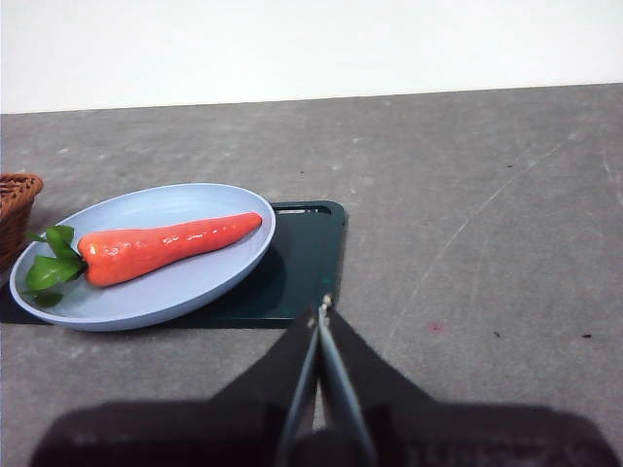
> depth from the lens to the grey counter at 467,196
0.427 m.
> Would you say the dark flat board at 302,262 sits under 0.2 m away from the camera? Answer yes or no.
No.
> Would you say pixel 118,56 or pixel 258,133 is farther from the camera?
Pixel 118,56.
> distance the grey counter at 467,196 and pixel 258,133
0.325 m.
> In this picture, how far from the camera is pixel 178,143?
0.627 m.
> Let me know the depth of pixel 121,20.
0.718 m.
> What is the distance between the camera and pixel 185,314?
0.312 m.
